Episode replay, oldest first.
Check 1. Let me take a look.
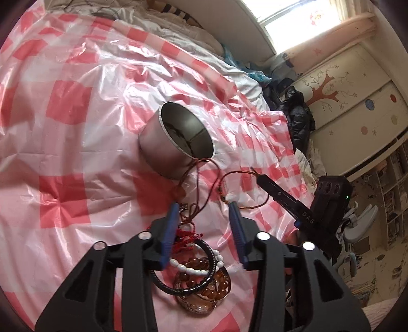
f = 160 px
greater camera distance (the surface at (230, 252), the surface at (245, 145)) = The surface at (245, 145).
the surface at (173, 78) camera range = 33.9 cm.
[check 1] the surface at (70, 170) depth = 11.3 cm.
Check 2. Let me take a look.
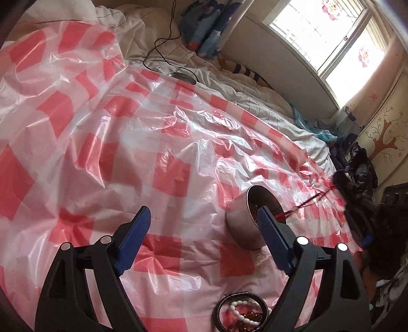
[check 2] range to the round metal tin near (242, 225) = 20.6 cm.
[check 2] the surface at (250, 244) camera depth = 21.0 cm.
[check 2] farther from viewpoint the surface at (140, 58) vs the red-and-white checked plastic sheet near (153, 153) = The surface at (140, 58).
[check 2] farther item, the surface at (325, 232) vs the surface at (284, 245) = The surface at (325, 232).
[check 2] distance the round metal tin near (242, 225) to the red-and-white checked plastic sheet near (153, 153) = 16.1 cm.
